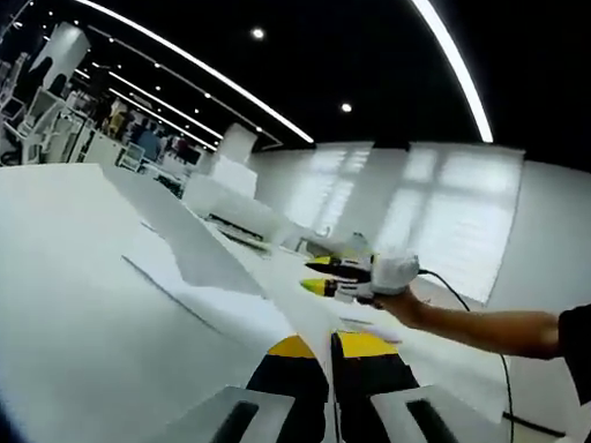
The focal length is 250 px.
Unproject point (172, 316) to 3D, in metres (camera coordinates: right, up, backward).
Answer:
(-0.116, -0.086, -0.192)

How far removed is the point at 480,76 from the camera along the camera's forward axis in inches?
62.23

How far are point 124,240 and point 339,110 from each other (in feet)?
13.28

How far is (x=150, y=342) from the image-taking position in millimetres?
141

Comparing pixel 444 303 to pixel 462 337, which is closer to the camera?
pixel 462 337

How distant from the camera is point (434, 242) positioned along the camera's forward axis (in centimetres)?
238.7

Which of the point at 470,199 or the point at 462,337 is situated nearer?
the point at 462,337

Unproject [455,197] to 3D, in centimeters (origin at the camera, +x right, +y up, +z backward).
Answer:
(183.5, 27.4, -236.9)

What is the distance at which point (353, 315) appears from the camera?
49.3 centimetres

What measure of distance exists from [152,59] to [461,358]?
5.96 metres

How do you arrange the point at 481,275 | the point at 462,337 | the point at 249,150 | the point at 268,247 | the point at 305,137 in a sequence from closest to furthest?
the point at 462,337
the point at 268,247
the point at 481,275
the point at 305,137
the point at 249,150

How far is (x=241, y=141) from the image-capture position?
581.6cm

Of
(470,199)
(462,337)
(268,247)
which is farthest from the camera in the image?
(470,199)

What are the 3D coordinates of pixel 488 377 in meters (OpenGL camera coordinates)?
(0.366, -0.317, -0.288)

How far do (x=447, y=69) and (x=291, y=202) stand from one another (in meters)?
3.71

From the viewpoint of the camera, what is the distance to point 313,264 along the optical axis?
456 mm

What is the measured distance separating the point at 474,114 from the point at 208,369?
2631 mm

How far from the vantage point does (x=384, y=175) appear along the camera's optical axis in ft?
11.03

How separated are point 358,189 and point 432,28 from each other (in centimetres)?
268.8

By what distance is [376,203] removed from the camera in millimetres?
3276

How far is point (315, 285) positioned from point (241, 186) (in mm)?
805

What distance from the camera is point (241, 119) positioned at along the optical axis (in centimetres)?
557.7
